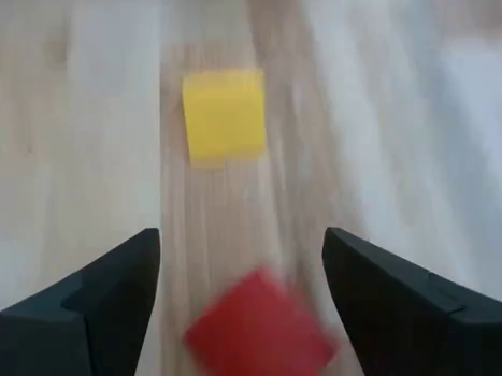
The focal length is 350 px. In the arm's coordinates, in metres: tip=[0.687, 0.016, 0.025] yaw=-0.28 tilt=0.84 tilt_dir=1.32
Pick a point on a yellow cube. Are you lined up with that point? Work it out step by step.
Yellow cube: pixel (224, 116)
Where the gripper would land if lowered straight down: (243, 257)
Gap right in the image: about -0.006 m
Gap up in the image: about 0.051 m
Image right, in the arm's axes = (cos(yaw), sin(yaw)) = (cos(-0.28), sin(-0.28)) = (0.961, -0.276)
Image up, in the arm's axes = (-sin(yaw), cos(yaw)) = (0.276, 0.961)
Move = gap right * image right + gap up * image up = -0.006 * (0.961, -0.276) + 0.051 * (0.276, 0.961) = (0.008, 0.051) m
Target = tip + move = (0.687, 0.016) + (0.008, 0.051) = (0.695, 0.067) m
Length of the move = sqrt(0.008^2 + 0.051^2) = 0.052 m
Lined up (within 0.02 m)? 0.052 >= 0.02, so no
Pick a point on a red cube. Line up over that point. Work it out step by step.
Red cube: pixel (260, 324)
Where the gripper would land if lowered straight down: (243, 257)
Gap right in the image: about 0.003 m
Gap up in the image: about -0.023 m
Image right, in the arm's axes = (cos(yaw), sin(yaw)) = (cos(-0.28), sin(-0.28)) = (0.961, -0.276)
Image up, in the arm's axes = (-sin(yaw), cos(yaw)) = (0.276, 0.961)
Move = gap right * image right + gap up * image up = 0.003 * (0.961, -0.276) + (-0.023) * (0.276, 0.961) = (-0.003, -0.023) m
Target = tip + move = (0.687, 0.016) + (-0.003, -0.023) = (0.684, -0.007) m
Length of the move = sqrt((-0.003)^2 + (-0.023)^2) = 0.023 m
Lined up already (within 0.02 m)? 0.023 >= 0.02, so no
